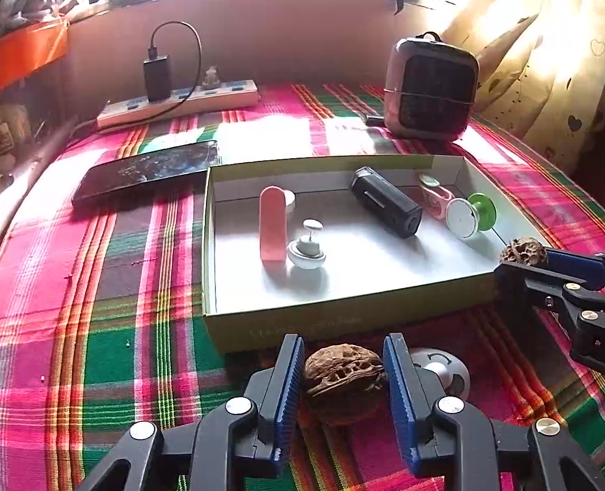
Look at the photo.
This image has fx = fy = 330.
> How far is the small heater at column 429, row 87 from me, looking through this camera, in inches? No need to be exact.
13 in
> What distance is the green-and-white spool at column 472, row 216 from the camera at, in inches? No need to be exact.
9 in
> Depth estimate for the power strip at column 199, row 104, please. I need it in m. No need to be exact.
0.44 m
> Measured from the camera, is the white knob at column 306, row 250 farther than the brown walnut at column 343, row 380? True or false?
True
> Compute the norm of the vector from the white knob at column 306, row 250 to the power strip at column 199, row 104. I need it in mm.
354 mm
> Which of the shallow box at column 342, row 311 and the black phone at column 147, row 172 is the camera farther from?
The black phone
